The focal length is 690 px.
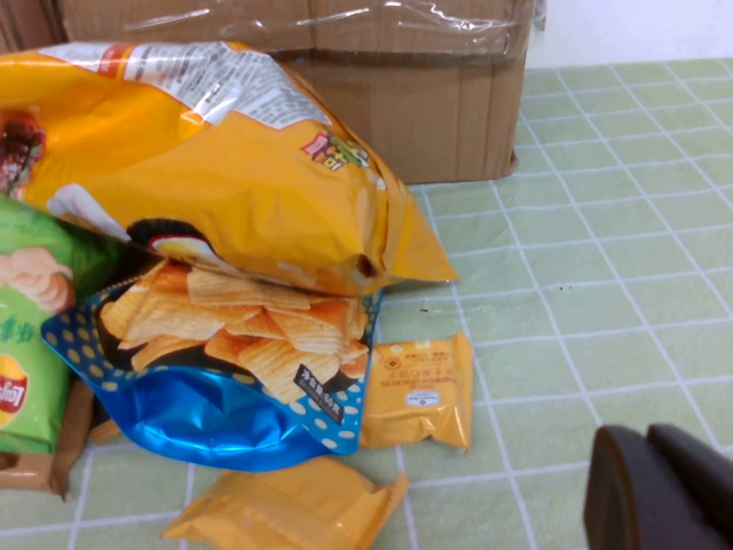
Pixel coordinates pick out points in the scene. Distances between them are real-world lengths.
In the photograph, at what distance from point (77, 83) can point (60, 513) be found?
0.185 m

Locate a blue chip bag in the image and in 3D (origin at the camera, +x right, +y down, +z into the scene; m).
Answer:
(219, 367), at (-0.054, 0.029, 0.262)

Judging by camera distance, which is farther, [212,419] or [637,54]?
[637,54]

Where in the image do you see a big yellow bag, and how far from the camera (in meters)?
(219, 160), 0.266 meters

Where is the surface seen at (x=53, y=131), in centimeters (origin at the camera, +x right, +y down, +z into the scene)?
(-14.1, -7.2, 31.7)

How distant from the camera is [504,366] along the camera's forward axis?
356 millimetres

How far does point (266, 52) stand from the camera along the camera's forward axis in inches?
16.04

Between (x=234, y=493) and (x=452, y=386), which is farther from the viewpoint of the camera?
(x=452, y=386)

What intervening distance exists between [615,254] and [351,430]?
22.5cm

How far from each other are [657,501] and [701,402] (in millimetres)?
277

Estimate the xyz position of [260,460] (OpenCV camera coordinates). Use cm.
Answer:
(-4.2, 6.9, 28.2)

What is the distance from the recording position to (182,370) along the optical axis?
0.259 meters

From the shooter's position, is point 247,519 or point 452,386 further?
point 452,386

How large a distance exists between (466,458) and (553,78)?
40.5 centimetres

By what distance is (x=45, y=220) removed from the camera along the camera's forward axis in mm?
340

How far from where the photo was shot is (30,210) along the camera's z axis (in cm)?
34.4

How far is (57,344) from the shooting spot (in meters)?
0.274

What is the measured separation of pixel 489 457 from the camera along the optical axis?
0.315 m

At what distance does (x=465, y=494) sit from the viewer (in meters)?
0.302
